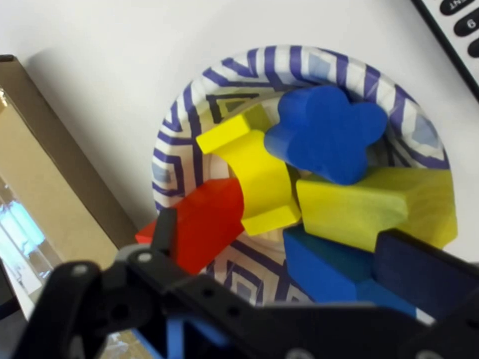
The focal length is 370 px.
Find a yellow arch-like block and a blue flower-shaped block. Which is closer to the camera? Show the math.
Yellow arch-like block: at (265, 174), depth ≈ 18.7 cm
Blue flower-shaped block: at (330, 129), depth ≈ 15.1 cm
Depths: 15.1 < 18.7
Closer: blue flower-shaped block
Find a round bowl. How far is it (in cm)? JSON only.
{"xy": [178, 129], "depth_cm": 18.8}
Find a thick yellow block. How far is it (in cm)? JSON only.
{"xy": [347, 212], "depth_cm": 15.7}
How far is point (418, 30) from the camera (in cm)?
16.2
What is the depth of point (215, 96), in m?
0.179
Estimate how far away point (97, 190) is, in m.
0.269
